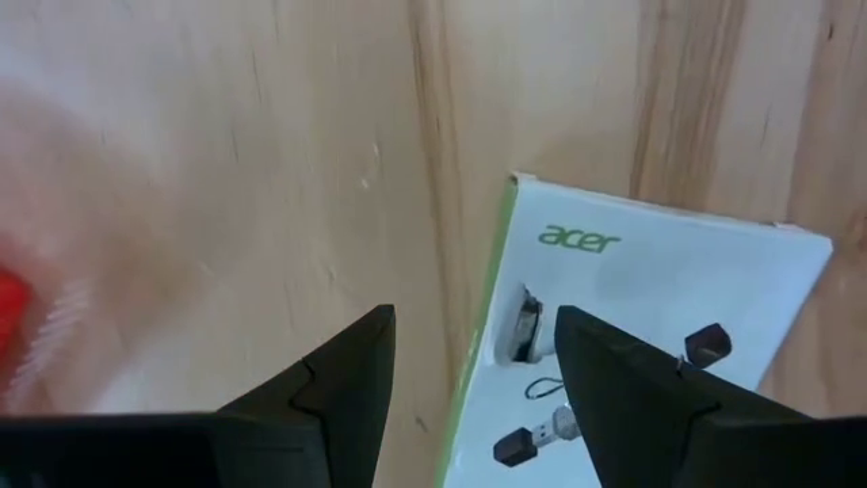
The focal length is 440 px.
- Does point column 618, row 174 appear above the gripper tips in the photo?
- yes
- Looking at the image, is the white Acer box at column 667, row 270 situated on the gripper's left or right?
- right
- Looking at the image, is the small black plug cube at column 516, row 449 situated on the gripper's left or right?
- right
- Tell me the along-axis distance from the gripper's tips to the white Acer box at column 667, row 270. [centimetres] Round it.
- 3 cm
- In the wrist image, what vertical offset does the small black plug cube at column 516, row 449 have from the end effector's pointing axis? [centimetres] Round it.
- down by 7 cm
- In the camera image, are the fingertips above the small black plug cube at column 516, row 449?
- yes
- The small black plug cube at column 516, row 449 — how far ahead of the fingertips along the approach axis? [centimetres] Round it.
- 3 cm
